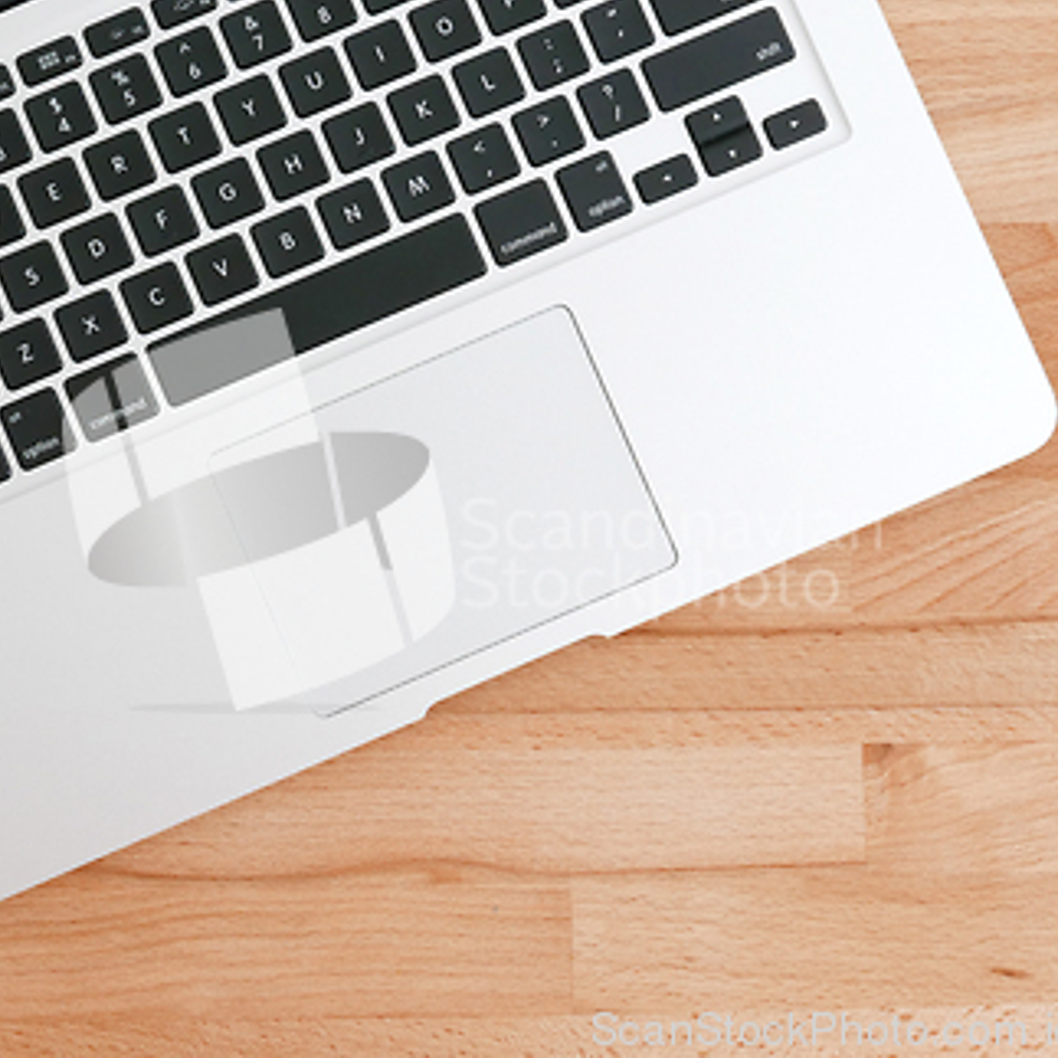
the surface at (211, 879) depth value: 50.1 cm
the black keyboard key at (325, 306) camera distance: 46.5 cm
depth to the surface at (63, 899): 49.9 cm
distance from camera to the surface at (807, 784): 50.2 cm
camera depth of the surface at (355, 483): 46.9 cm
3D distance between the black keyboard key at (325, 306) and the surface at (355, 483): 4.6 cm
